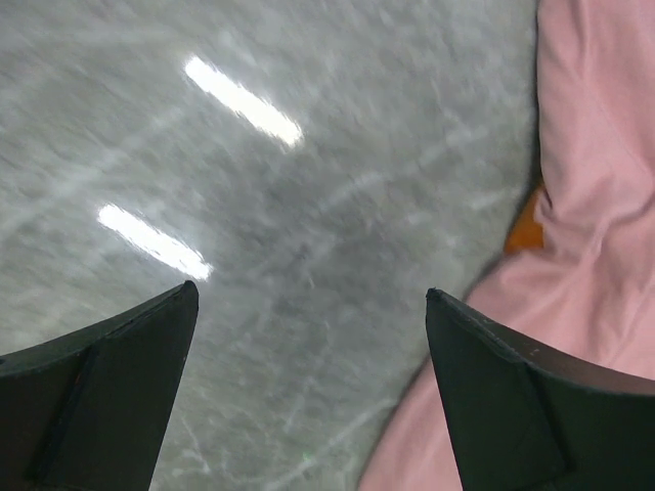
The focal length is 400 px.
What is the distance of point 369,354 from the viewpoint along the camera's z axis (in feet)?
0.89

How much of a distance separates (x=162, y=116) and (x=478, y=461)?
0.22 meters

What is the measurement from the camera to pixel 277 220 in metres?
0.24

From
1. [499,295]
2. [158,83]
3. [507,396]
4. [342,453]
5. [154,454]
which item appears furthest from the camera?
[342,453]

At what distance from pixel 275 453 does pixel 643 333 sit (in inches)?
11.47

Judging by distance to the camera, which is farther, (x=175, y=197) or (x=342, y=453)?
(x=342, y=453)

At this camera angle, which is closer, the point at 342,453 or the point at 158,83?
the point at 158,83

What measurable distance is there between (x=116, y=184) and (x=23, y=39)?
82 millimetres

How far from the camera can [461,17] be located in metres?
0.23

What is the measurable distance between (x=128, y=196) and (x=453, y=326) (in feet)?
0.63

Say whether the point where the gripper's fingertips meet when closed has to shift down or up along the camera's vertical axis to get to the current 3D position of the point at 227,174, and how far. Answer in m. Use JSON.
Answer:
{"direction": "up", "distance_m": 0.060}

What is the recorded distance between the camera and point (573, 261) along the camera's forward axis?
0.24 metres

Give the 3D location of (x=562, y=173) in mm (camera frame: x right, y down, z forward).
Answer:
(139, -44, 234)

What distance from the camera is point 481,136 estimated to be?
0.25 meters

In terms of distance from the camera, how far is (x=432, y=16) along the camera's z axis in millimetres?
230

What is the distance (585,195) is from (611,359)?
0.12 metres

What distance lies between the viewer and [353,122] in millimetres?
236

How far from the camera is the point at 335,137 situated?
0.24 metres

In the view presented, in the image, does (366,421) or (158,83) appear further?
(366,421)

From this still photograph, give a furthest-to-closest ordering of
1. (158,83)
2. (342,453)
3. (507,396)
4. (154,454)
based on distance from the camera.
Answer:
(342,453) → (158,83) → (154,454) → (507,396)

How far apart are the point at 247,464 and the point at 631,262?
0.949 ft

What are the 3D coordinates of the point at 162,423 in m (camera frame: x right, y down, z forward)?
(-0.049, 0.053, 0.120)

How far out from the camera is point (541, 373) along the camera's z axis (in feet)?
0.24

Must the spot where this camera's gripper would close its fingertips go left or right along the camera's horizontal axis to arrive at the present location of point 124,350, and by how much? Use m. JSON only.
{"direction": "left", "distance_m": 0.043}

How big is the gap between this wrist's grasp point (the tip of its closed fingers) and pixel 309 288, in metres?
0.11

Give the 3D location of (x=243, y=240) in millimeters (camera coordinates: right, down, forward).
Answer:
(-50, -4, 241)

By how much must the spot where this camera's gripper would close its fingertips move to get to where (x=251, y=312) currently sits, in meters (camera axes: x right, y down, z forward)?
(-0.041, 0.023, 0.103)
